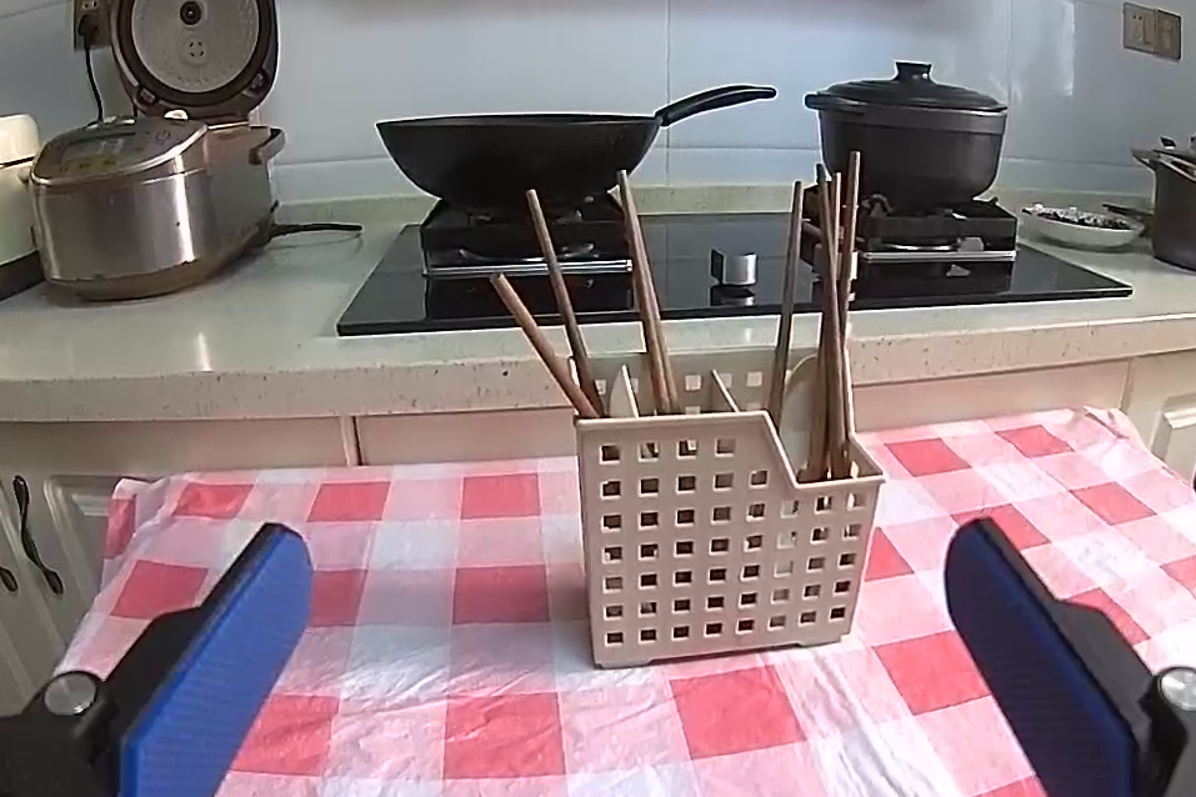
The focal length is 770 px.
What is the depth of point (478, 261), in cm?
77.1
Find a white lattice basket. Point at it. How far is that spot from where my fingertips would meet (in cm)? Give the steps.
Where the fingertips would meet: pixel (628, 516), depth ~ 13.1 cm
White lattice basket: pixel (711, 550), depth ~ 36.5 cm
Ahead = object depth - fingertip depth = 36.5 - 13.1 = 23.4 cm
Right of the fingertips ~ 4.0 cm
Down from the fingertips ~ 8.0 cm
Total distance = sqrt(ahead**2 + right**2 + down**2) = sqrt(23.4**2 + 4.0**2 + 8.0**2) = 25.1 cm
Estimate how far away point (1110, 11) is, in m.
1.192
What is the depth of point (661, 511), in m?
0.353
